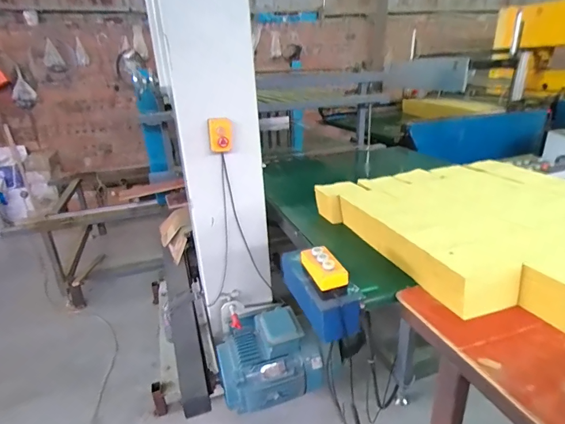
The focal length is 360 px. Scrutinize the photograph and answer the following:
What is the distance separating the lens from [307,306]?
36.19 inches

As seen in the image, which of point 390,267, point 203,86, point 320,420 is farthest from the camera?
point 320,420

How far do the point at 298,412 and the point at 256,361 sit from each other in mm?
306

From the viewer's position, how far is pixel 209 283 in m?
1.498

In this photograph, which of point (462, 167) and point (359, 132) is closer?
point (462, 167)

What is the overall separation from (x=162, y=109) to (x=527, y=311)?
6.034 ft

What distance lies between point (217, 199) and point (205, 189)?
60 millimetres

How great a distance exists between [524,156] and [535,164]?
0.122 m

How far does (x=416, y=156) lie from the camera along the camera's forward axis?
8.277ft

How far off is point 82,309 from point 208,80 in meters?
1.676

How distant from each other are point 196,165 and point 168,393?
3.220 ft

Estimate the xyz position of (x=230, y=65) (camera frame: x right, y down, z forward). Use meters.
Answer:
(-0.187, -0.519, 1.287)

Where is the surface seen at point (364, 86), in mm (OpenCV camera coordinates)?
(548, -834, 2407)

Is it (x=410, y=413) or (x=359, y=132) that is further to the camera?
(x=359, y=132)

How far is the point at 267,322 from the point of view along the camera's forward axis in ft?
4.622

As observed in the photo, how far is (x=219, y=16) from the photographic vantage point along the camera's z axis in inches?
48.03

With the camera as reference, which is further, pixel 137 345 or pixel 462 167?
pixel 137 345

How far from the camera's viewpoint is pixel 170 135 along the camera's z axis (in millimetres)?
2135

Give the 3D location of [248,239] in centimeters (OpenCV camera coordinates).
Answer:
(-14.1, 11.3, 149.7)

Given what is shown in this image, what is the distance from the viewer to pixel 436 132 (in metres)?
2.639

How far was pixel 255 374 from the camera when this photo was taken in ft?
4.374

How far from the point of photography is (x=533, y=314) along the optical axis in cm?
81.0

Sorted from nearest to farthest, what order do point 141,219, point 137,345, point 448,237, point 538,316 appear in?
point 538,316
point 448,237
point 137,345
point 141,219
